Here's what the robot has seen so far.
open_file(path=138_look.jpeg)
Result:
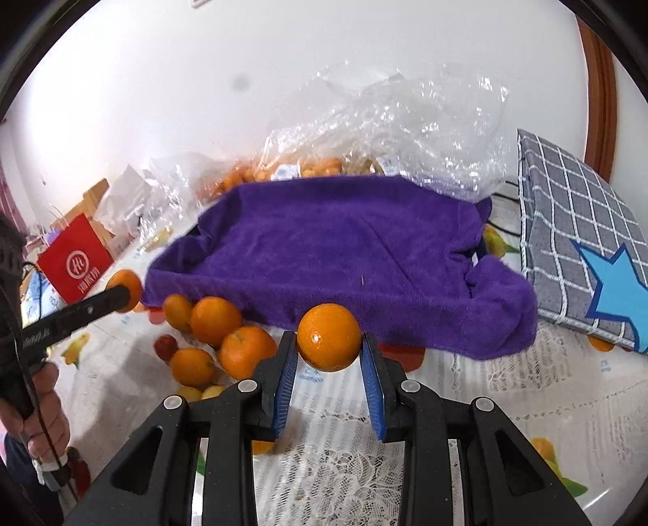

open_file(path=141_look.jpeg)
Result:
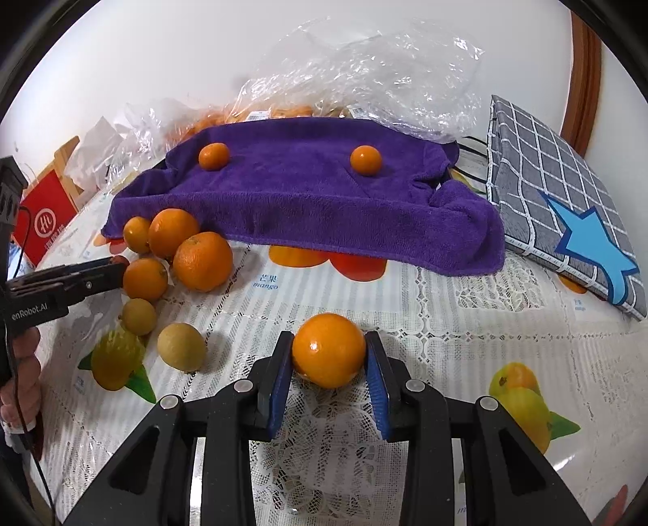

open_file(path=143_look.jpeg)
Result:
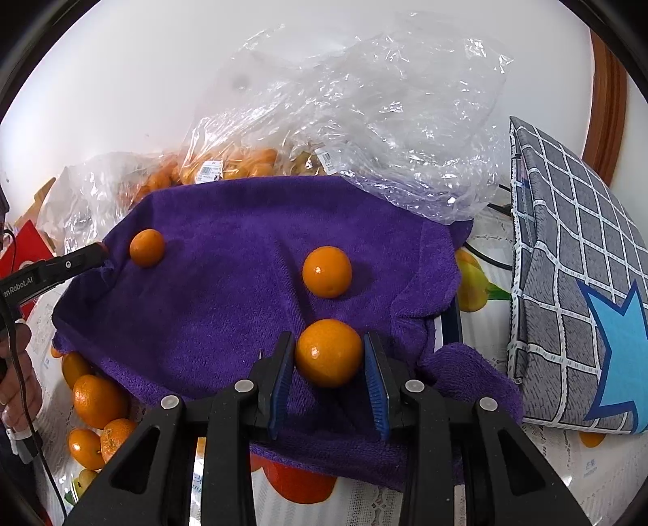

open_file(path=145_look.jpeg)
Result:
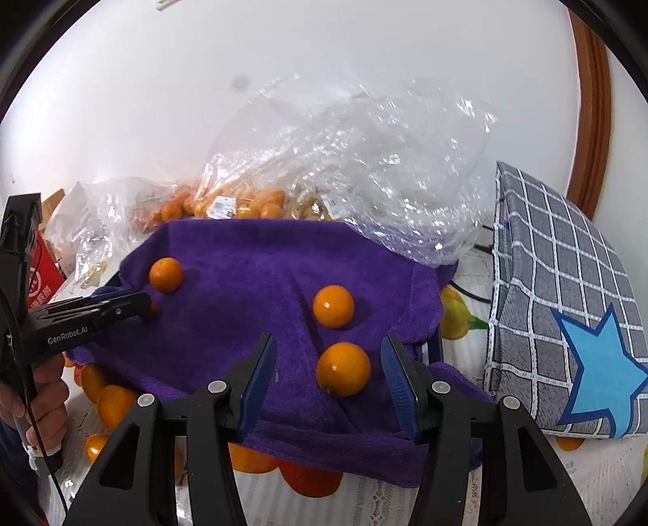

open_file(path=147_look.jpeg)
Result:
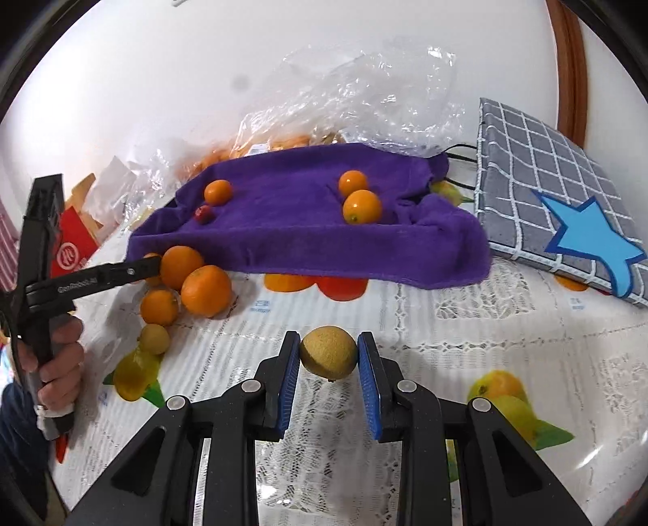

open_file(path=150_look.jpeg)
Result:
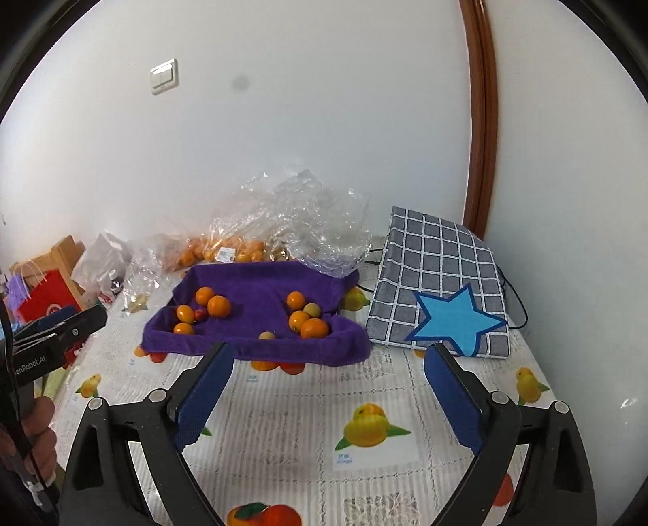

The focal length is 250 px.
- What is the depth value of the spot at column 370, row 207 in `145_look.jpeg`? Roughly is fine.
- It's about 10 in away.
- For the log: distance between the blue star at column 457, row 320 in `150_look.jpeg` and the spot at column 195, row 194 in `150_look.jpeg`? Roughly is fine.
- It comes to 27 in.
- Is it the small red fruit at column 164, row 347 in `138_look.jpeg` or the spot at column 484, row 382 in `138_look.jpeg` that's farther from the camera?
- The small red fruit at column 164, row 347 in `138_look.jpeg` sits farther back.
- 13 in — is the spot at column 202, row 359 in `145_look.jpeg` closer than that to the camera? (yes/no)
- yes
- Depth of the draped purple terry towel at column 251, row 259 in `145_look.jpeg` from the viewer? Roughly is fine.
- The depth is 11 in.
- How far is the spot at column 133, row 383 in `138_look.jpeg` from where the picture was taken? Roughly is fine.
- Looks like 6 in.
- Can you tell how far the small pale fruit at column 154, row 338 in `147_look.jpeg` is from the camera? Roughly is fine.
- The small pale fruit at column 154, row 338 in `147_look.jpeg` sits about 6 in away.
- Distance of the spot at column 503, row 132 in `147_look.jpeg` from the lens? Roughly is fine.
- Approximately 9 in.
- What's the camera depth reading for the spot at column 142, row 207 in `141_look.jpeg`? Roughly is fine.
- Maybe 7 in.
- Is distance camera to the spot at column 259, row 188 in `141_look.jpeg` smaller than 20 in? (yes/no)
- yes
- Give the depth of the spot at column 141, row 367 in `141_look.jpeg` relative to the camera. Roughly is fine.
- 5 in or so.
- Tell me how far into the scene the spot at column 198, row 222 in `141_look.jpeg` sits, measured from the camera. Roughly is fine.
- Maybe 7 in.
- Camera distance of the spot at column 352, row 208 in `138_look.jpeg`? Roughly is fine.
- The camera is 12 in from the spot at column 352, row 208 in `138_look.jpeg`.
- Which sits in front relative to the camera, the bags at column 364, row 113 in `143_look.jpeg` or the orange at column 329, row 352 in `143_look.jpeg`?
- The orange is nearer the lens.
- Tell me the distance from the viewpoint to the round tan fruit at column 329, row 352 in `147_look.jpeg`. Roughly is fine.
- 4 in.
